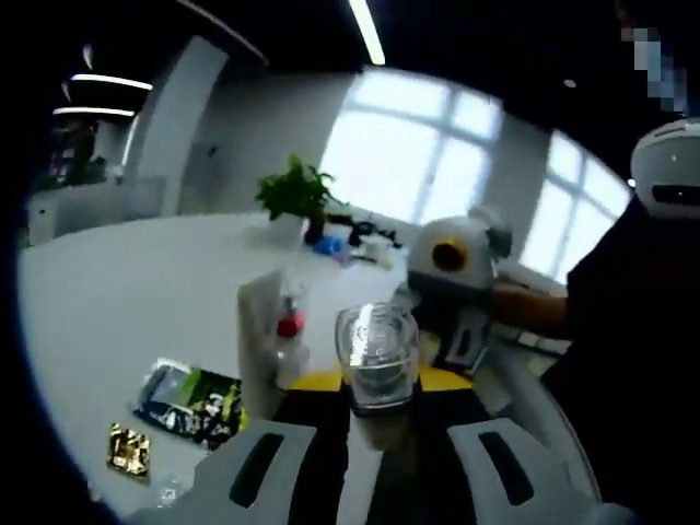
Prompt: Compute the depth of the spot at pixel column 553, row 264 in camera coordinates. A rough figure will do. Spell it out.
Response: two hundred fourteen centimetres

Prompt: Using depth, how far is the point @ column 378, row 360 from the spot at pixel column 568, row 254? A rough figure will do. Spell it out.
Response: three hundred twelve centimetres

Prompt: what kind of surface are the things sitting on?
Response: a white table

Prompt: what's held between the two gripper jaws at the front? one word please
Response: glass

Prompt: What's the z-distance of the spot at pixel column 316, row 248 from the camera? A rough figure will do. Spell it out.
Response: ninety-five centimetres

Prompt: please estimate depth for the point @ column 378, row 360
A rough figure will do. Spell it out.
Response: eight centimetres

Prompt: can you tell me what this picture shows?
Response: a gripper holds a clear glass container over a white table with a plant, some packets and other items on it, while a person in dark clothes at the right reaches toward another gripper-like device in a room with bright windows.

